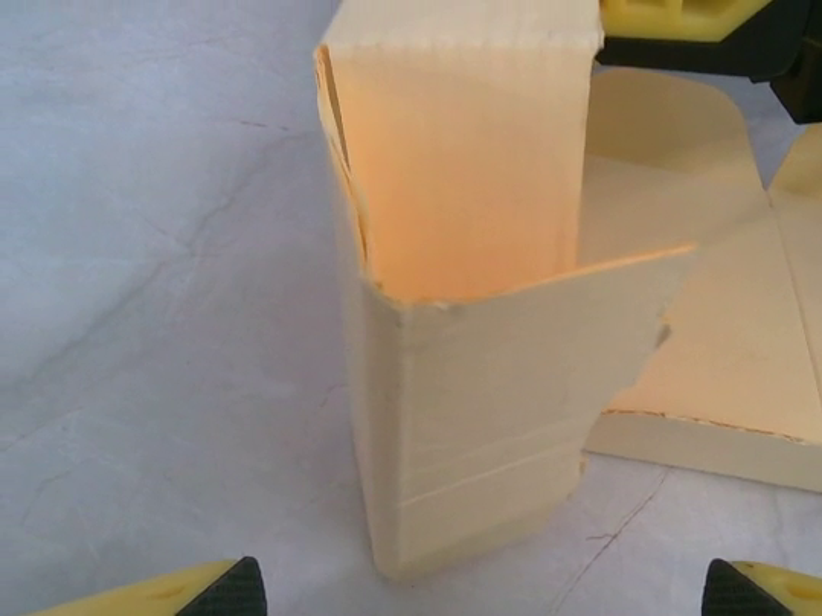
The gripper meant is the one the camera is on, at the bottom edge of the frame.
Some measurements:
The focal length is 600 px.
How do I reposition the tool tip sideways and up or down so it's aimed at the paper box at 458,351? 0.1 inches left / 1.5 inches up
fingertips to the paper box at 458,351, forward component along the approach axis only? about 0.3 inches
